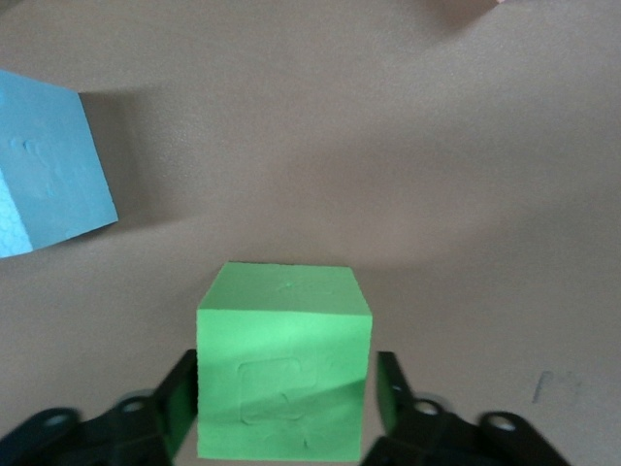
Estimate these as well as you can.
Operator: For the cube seen at (54, 194) to come early in a sideways sweep across the picture, which side should the sweep start on, left or right?
Robot: left
Operator: Looking at this photo, which side of the green block seen at (283, 337) holds the cube seen at (54, 194), right or left?
Robot: left
Operator: Working up from the photo's lower edge, would the green block seen at (283, 337) be met sooner than the cube seen at (54, 194)?
Robot: yes
